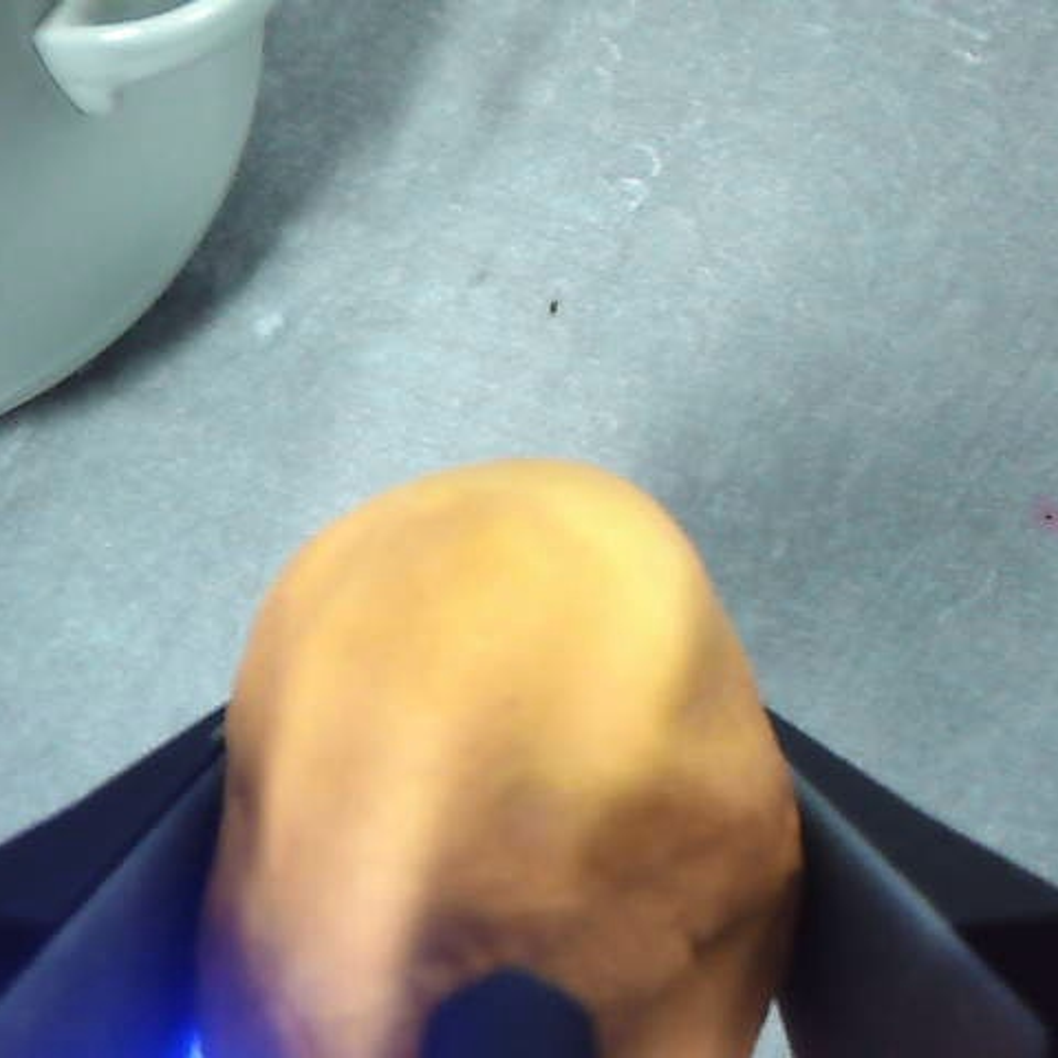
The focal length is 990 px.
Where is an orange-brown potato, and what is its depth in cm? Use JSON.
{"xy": [503, 754], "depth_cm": 8.2}
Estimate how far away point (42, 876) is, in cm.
8.4
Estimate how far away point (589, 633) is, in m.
0.09
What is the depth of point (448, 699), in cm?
8.4
